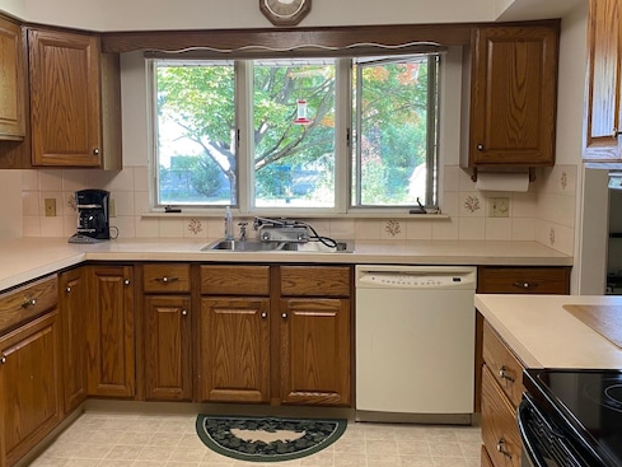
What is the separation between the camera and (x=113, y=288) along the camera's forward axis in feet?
9.62

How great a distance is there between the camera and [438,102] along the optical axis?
10.9ft

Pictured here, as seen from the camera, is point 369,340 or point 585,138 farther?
point 369,340

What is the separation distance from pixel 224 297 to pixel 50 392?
91 cm

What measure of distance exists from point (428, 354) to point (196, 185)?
1.69 m

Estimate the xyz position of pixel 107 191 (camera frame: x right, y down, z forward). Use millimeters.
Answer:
(-1217, -251, 3414)

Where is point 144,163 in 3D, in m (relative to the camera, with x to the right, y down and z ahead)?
(-1.01, -0.42, 3.45)

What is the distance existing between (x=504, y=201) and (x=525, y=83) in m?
0.69

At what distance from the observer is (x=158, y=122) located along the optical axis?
3474 mm

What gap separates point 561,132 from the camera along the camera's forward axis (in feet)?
9.65

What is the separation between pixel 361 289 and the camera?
2862 mm

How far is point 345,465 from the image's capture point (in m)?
2.57

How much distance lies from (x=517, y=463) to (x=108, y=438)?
200 centimetres

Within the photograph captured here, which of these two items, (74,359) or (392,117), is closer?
(74,359)

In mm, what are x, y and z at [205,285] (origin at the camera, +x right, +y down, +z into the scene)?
(-537, 264, 2917)

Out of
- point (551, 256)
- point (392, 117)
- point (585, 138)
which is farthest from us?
point (392, 117)

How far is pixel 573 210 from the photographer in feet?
9.09

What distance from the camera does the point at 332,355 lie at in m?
2.92

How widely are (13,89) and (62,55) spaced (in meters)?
0.32

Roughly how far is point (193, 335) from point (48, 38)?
174 centimetres

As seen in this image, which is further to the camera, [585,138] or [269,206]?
[269,206]

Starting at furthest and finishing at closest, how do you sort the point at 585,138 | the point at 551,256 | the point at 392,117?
1. the point at 392,117
2. the point at 551,256
3. the point at 585,138

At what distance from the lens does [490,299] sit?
1.95 m
